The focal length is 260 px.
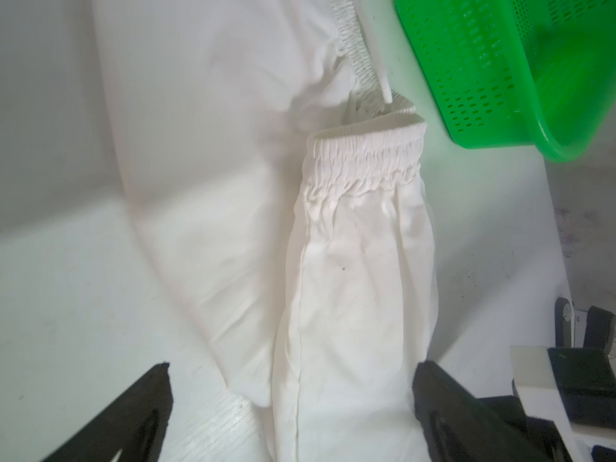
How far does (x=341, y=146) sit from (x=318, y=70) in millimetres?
100

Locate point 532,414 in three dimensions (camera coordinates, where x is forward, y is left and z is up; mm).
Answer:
(178, -148, -113)

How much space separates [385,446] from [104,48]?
37.2cm

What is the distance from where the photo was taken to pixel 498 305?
0.366 metres

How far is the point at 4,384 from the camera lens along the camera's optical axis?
135mm

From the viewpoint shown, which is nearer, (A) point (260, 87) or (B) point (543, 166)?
(A) point (260, 87)

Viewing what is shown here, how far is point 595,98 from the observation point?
30.3cm

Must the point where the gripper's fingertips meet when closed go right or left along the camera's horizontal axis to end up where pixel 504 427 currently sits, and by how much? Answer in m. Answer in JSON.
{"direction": "right", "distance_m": 0.053}

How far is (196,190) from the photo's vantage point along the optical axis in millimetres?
179

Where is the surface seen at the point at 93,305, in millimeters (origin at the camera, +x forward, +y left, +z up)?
(154, 133, -43)

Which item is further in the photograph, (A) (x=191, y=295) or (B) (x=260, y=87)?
(B) (x=260, y=87)

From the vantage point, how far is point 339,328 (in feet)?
0.643

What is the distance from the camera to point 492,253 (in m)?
0.360

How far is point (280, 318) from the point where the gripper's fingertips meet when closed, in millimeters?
105

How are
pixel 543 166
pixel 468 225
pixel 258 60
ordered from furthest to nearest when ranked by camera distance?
1. pixel 543 166
2. pixel 468 225
3. pixel 258 60

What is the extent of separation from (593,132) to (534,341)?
29.6cm

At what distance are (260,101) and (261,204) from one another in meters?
0.077

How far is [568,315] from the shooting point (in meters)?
0.448

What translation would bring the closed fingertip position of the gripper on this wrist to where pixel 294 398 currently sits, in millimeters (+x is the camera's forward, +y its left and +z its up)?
(95, 7, -66)

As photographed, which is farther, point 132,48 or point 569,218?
point 569,218

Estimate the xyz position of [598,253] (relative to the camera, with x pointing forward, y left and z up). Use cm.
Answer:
(51.6, -55.2, -4.0)

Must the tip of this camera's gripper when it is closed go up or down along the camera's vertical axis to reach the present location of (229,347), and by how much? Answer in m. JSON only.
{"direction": "down", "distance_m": 0.031}

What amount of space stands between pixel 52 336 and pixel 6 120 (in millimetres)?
118

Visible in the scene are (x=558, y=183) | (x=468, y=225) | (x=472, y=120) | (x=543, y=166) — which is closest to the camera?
(x=472, y=120)

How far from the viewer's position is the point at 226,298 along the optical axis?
0.187m

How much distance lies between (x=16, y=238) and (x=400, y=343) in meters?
0.270

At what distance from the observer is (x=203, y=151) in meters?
0.182
